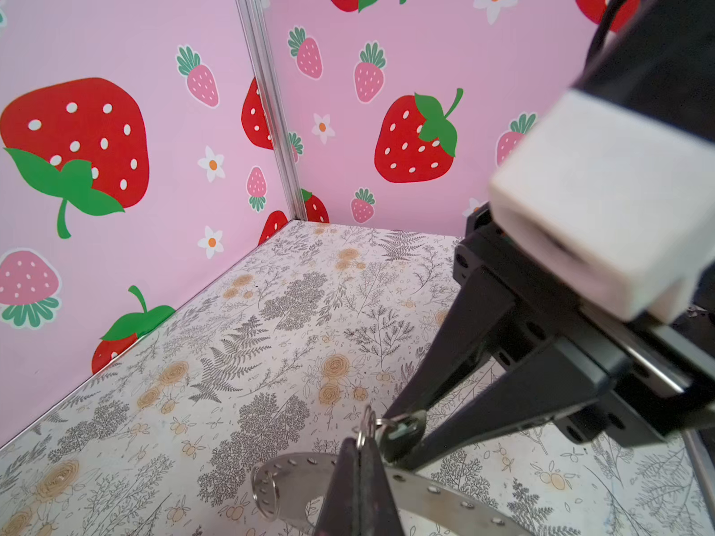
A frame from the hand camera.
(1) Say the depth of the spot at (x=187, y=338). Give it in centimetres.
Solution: Approx. 48.9 centimetres.
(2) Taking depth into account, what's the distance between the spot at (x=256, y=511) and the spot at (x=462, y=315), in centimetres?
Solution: Approx. 29.2 centimetres.
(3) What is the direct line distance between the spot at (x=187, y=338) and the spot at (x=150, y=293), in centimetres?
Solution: Approx. 12.7 centimetres.
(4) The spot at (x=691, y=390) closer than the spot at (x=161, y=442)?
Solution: Yes.
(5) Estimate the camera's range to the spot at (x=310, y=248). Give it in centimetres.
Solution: Approx. 68.1 centimetres.
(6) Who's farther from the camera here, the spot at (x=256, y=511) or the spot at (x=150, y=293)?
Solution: The spot at (x=150, y=293).
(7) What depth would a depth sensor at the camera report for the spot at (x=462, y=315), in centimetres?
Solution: Approx. 12.2 centimetres.
